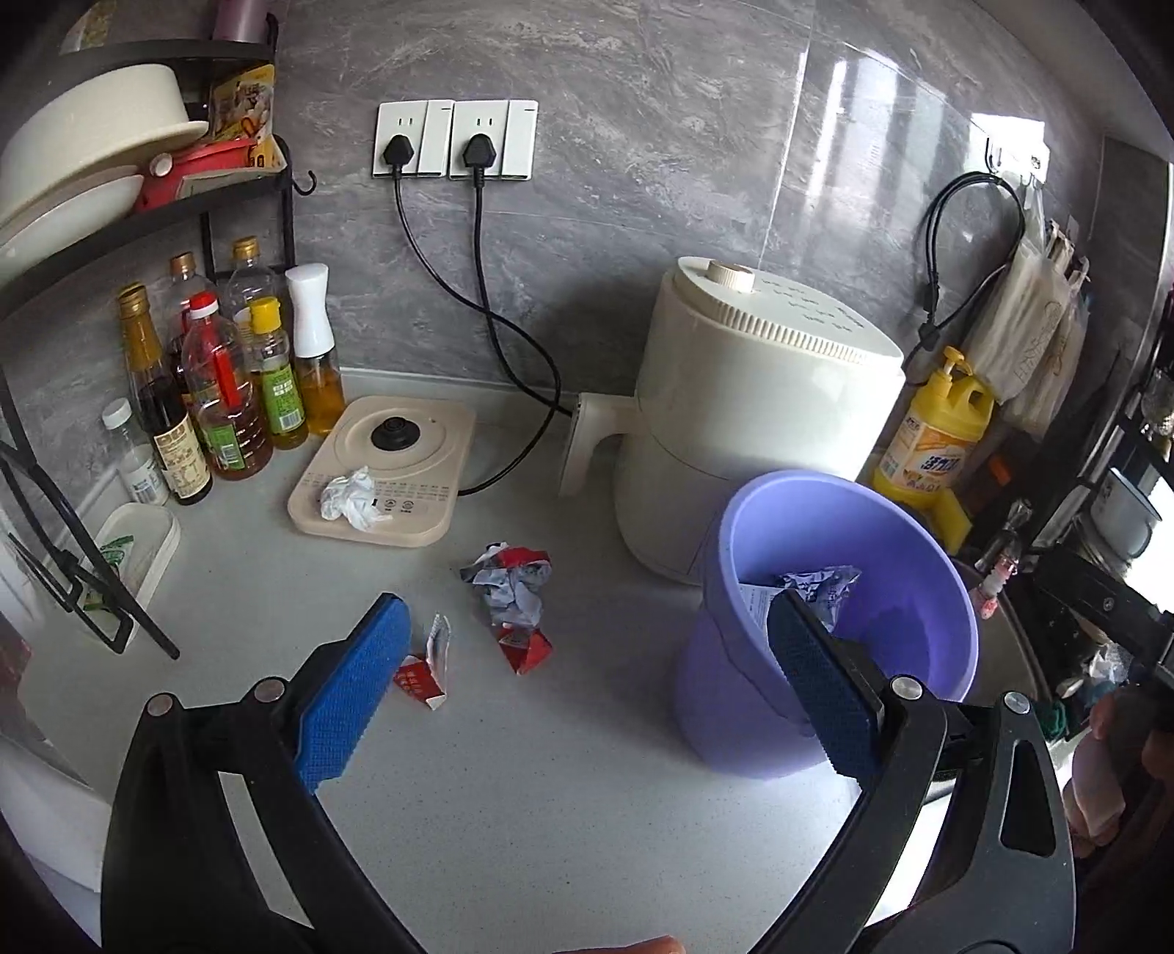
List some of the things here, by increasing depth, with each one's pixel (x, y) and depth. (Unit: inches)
1. purple trash bin: [735, 705]; 8.5 in
2. white air fryer: [745, 373]; 10.7 in
3. red torn wrapper: [423, 679]; 11.3 in
4. red torn wrapper: [524, 649]; 13.0 in
5. red silver crumpled wrapper: [508, 578]; 13.1 in
6. white crumpled tissue: [351, 497]; 14.2 in
7. yellow detergent bottle: [952, 412]; 17.4 in
8. yellow cap bottle: [286, 416]; 17.4 in
9. beige induction cooker: [415, 451]; 18.1 in

